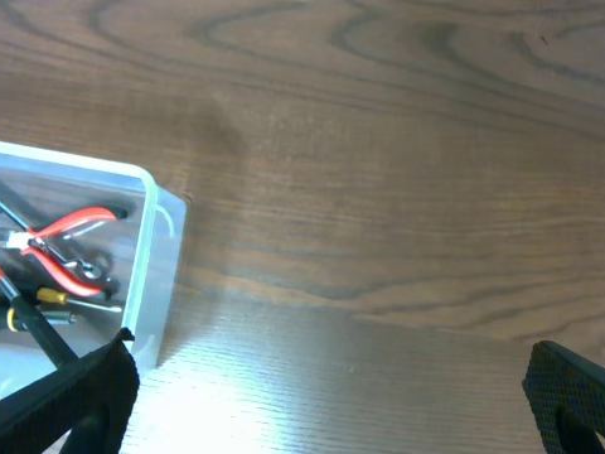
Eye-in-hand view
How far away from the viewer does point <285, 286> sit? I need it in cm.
about 37.4 cm
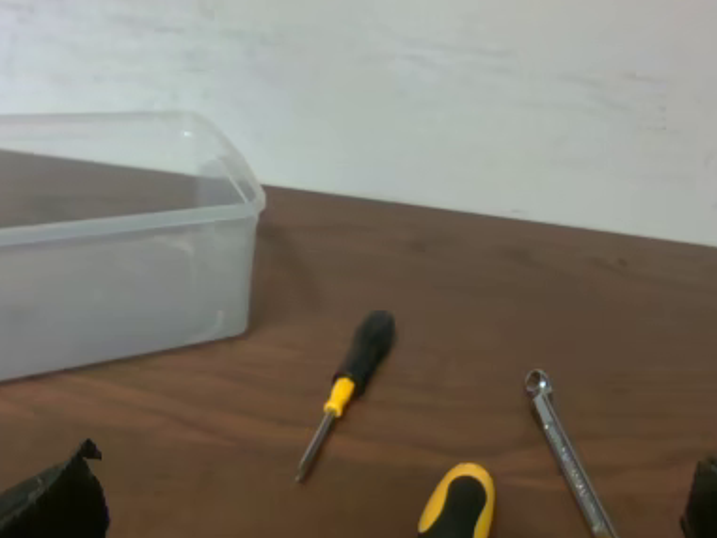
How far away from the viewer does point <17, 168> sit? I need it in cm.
about 43.1 cm
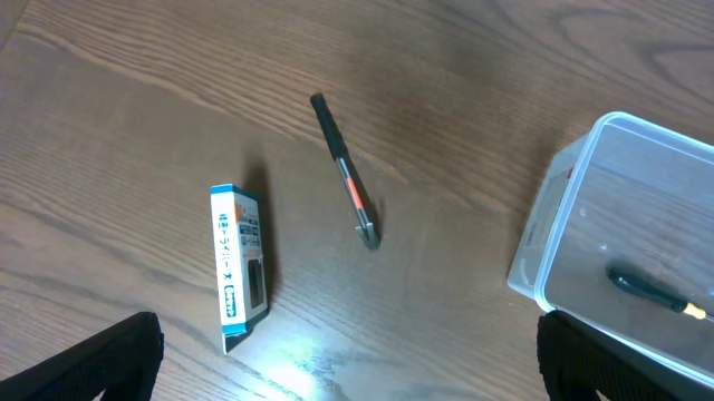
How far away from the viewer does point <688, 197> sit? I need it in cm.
about 40.0 cm
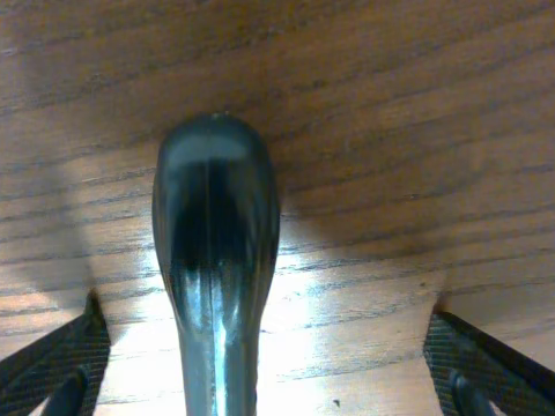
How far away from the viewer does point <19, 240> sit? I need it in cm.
about 8.4 cm
